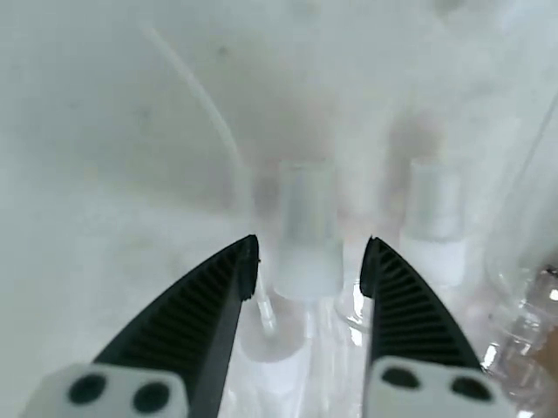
From the camera's point of view, which is nearer: the spot at pixel column 431, row 306 or the spot at pixel column 473, row 116? Tell me briefly.
Answer: The spot at pixel column 431, row 306, I think.
Work out how far the spot at pixel column 212, row 127 is from the camera's viewpoint. In millimeters, please. Tell me briefly.
Answer: 120 mm, roughly.
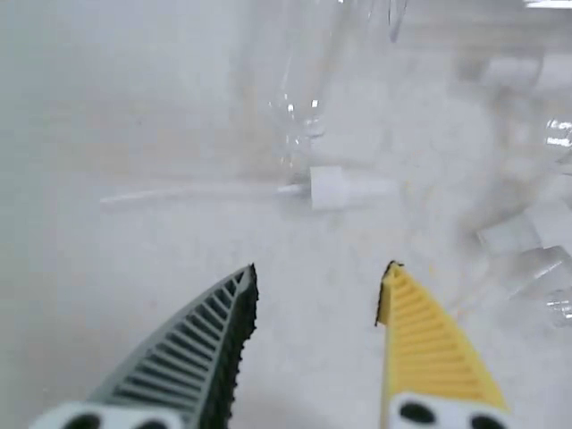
From the camera's point of view, which is nearer: the spot at pixel column 139, row 407 or the spot at pixel column 401, row 308? Tell me briefly.
Answer: The spot at pixel column 139, row 407, I think.
Work out how far the spot at pixel column 332, row 38 is from the camera's viewpoint. In millimeters, please. Tell me briefly.
Answer: 219 mm, roughly.
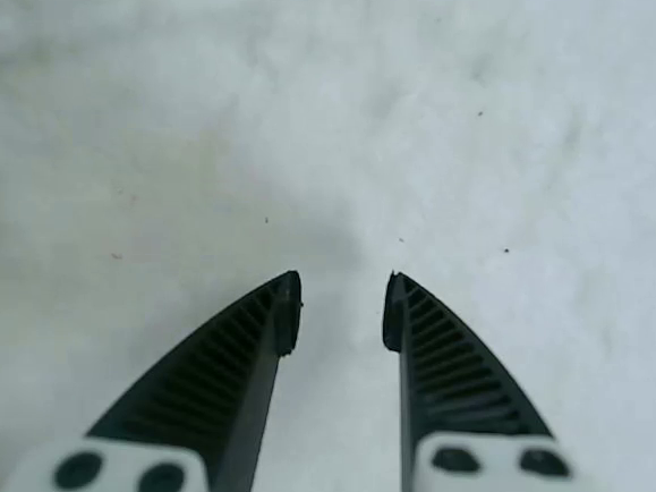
From the camera's point of view, which is nearer: the spot at pixel column 561, row 463 or the spot at pixel column 177, row 36? Tell me briefly.
Answer: The spot at pixel column 561, row 463, I think.
Work out how far the spot at pixel column 556, row 111 is from the camera's viewpoint. In millimeters, please. Tell me briefly.
Answer: 188 mm, roughly.
